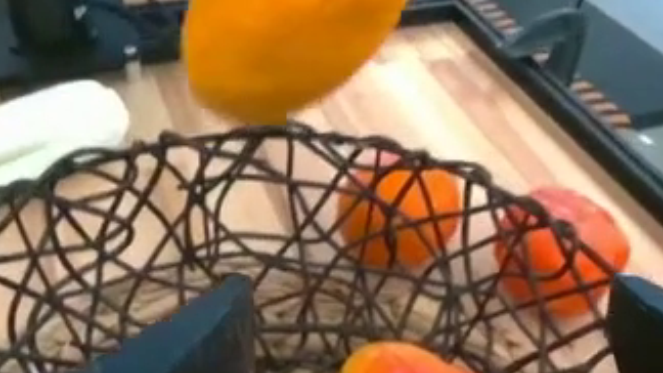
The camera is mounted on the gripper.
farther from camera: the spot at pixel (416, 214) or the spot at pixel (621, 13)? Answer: the spot at pixel (621, 13)
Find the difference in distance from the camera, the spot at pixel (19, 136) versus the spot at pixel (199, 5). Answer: 0.234 m
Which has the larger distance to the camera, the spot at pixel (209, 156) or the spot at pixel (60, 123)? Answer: the spot at pixel (60, 123)
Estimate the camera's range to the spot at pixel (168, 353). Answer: 0.077 m
